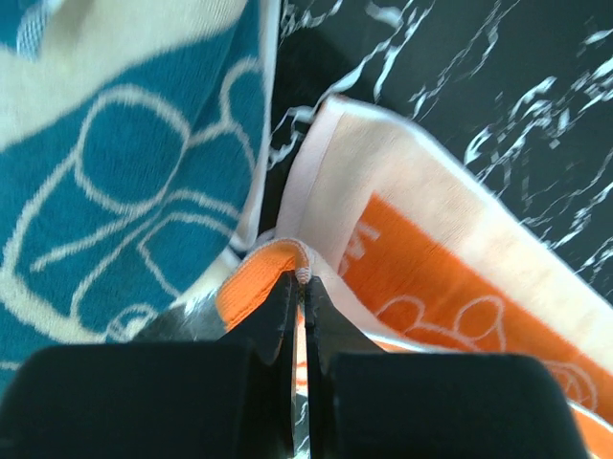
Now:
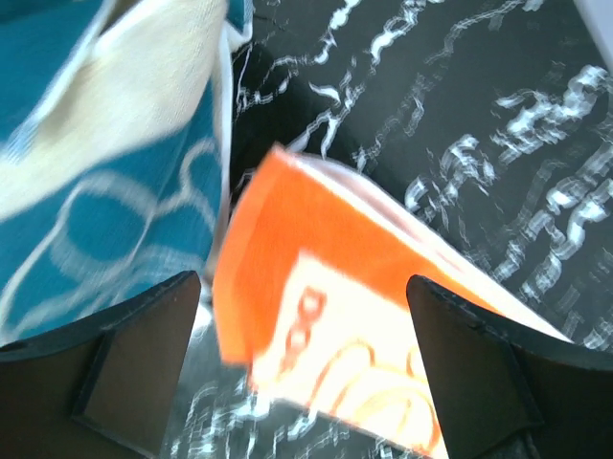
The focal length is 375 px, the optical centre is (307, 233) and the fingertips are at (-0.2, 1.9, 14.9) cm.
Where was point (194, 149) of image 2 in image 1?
[237, 67]
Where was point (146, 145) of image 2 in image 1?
[185, 44]
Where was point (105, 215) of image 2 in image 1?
[138, 129]
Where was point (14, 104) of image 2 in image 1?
out of view
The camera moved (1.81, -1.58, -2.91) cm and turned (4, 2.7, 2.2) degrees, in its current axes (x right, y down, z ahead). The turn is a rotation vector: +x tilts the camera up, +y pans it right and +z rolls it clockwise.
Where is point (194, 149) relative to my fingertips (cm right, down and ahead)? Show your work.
In image 1: (237, 67)
Lens distortion: small
With the camera's turn undone = (237, 67) rotated by (-4, -2.7, -2.2) degrees = (215, 99)
Parallax in y = 99 - 149 = -50 px
Pixels from centre = 99 - 233 = -134 px
Depth = (focal length * move down - pixels from centre * move ahead) / parallax = (375 * (-1.58) - (-134) * (-2.91)) / (-50) = (-592.5 - 389.94) / (-50) = -982.44 / (-50) = 19.6 cm
Right of the camera = (x - centre x) * depth / focal length = (194 - 307) * 19.6 / 375 = -5.9 cm
Down from the camera = (y - centre y) * depth / focal length = (149 - 233) * 19.6 / 375 = -4.4 cm
Offset = (right, down, depth) - fingertips = (-5.9, -4.4, 19.6) - (-0.2, 1.9, 14.9) = (-5.7, -6.3, 4.7) cm
Between the fingers? no
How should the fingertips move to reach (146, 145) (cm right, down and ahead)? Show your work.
In image 1: (185, 44)
Lens distortion: small
With the camera's turn undone = (185, 44) rotated by (-4, -2.7, -2.2) degrees = (163, 78)
Parallax in y = 78 - 145 = -67 px
Pixels from centre = 78 - 233 = -155 px
Depth = (focal length * move down - pixels from centre * move ahead) / parallax = (375 * (-1.58) - (-155) * (-2.91)) / (-67) = (-592.5 - 451.05) / (-67) = -1043.55 / (-67) = 15.6 cm
Right of the camera ~ -6.8 cm
Down from the camera ~ -3.6 cm
Offset = (right, down, depth) - fingertips = (-6.8, -3.6, 15.6) - (-0.2, 1.9, 14.9) = (-6.6, -5.5, 0.7) cm
Between the fingers? no
